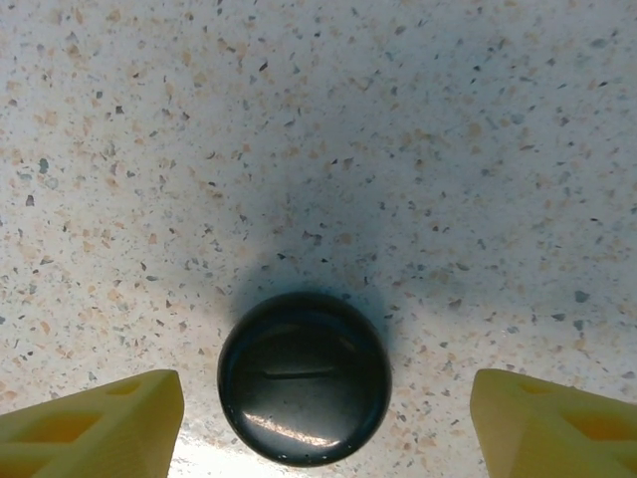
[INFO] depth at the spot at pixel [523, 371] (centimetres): 12.1
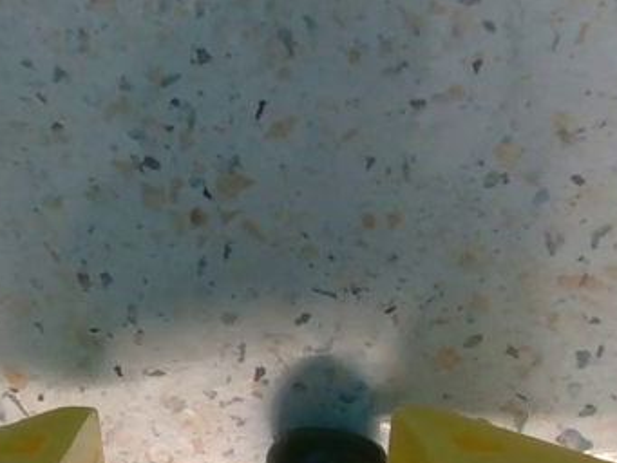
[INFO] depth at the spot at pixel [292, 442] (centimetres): 9.9
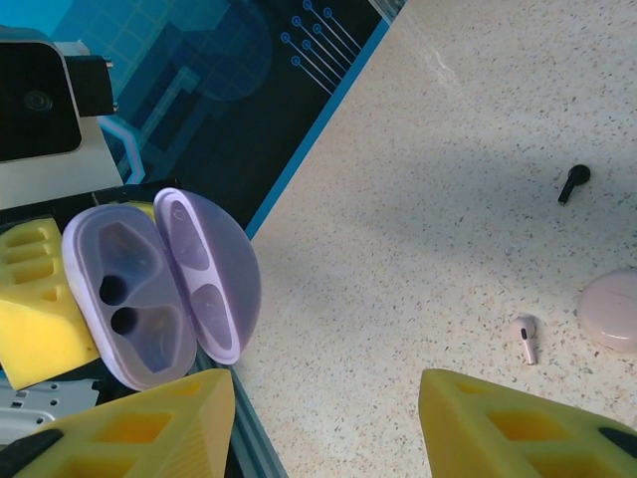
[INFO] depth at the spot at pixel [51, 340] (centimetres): 10.3
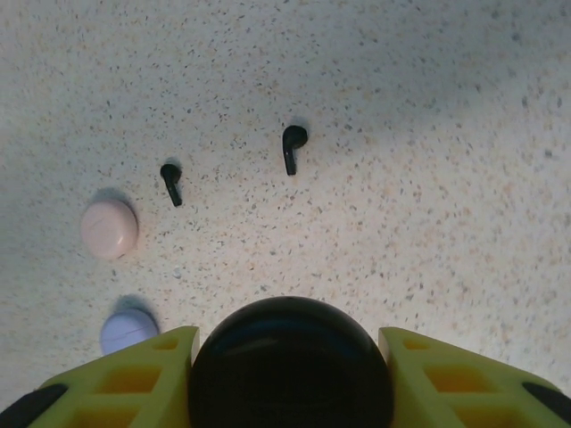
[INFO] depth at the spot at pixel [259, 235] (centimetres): 24.7
